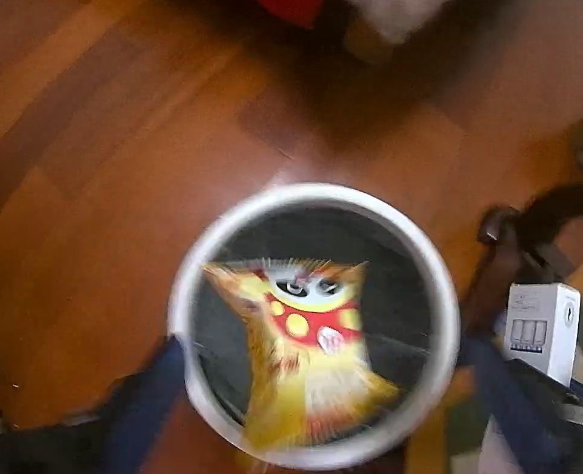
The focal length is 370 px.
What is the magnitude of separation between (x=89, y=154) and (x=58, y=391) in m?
0.407

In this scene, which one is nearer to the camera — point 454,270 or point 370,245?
point 370,245

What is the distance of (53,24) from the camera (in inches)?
24.46

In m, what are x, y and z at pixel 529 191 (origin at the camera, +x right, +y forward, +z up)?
(0.527, 0.702, 0.101)

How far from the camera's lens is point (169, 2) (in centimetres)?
67.0

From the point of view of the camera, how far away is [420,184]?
660mm

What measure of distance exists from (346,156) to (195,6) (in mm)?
473

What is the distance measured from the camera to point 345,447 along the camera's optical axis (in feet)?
0.965

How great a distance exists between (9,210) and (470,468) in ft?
2.546

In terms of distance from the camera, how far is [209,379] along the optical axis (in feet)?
1.002

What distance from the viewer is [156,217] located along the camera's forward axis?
580 millimetres

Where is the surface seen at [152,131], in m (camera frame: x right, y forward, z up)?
(-0.248, 0.608, 0.183)

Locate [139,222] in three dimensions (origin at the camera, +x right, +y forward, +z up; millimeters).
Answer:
(-249, 575, 23)

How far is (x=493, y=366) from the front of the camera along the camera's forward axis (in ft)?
0.320

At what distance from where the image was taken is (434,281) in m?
0.324

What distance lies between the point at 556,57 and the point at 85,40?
1286 mm

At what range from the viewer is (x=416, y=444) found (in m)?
0.327

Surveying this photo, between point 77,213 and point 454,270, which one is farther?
point 454,270

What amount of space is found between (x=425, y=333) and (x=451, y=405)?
98 mm

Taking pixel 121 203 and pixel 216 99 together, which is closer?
pixel 121 203

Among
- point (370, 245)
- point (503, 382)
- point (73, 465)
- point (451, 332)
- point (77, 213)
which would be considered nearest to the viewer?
point (73, 465)

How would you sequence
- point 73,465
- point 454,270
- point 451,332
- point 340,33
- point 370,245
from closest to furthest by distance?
1. point 73,465
2. point 451,332
3. point 370,245
4. point 454,270
5. point 340,33

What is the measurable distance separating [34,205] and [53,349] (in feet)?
0.820
